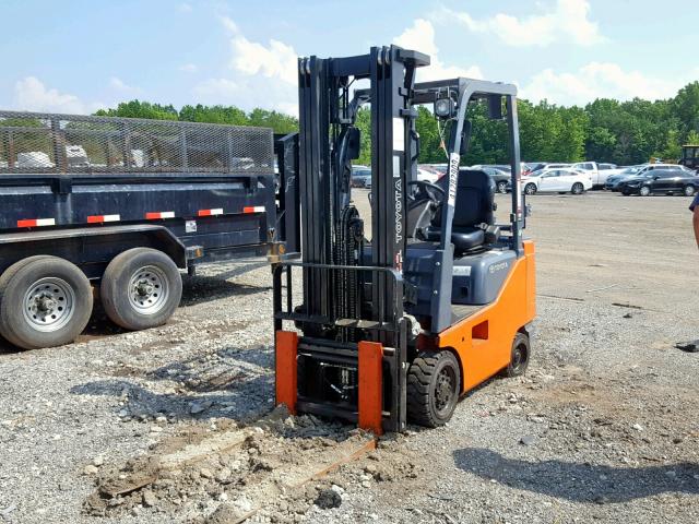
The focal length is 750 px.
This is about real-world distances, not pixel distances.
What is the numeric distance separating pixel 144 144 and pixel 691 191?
1230 inches

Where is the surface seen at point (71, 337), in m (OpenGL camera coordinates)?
(-3.10, -0.85, -8.32)

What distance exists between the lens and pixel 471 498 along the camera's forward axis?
4445mm

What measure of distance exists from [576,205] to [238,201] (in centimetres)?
2214

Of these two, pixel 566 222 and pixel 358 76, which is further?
pixel 566 222

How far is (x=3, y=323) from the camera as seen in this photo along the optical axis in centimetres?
779

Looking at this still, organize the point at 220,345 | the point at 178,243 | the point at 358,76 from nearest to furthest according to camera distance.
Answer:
the point at 358,76 → the point at 220,345 → the point at 178,243

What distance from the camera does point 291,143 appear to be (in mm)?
11258

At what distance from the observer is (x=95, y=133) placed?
8867 millimetres

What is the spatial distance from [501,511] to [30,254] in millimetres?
6128

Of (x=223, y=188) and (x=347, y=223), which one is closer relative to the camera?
(x=347, y=223)

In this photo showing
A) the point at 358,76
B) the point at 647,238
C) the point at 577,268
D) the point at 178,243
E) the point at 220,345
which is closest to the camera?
the point at 358,76

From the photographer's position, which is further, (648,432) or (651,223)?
(651,223)

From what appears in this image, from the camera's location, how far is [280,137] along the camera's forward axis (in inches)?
457

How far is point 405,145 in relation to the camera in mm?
5516

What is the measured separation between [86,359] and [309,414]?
10.4ft

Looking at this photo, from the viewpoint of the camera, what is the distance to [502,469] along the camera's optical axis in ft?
16.0

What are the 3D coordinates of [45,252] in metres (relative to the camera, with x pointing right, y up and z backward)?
(-3.41, 0.10, -8.37)

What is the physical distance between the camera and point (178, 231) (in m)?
9.66

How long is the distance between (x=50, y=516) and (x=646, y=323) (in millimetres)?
7259

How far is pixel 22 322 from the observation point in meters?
7.92

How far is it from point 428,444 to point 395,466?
1.59 ft

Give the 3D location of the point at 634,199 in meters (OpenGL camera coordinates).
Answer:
(12.81, 2.83, -33.56)
